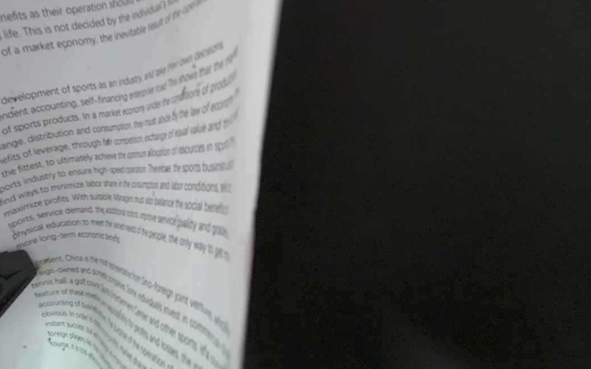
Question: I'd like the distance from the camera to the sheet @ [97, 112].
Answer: 13.9 centimeters.

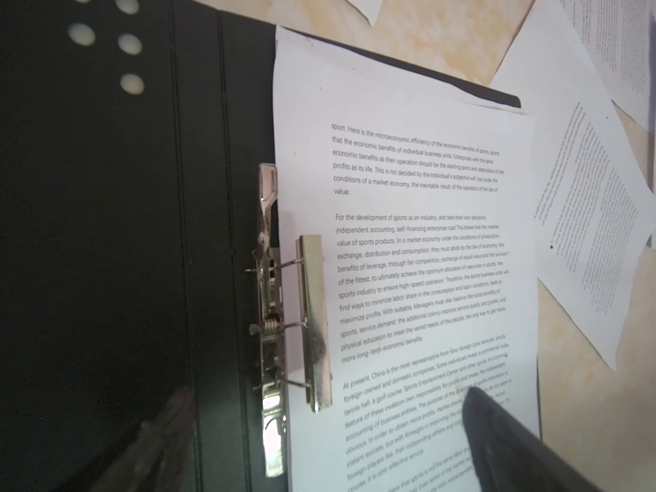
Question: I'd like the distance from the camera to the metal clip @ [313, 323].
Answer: 11.5 centimeters.

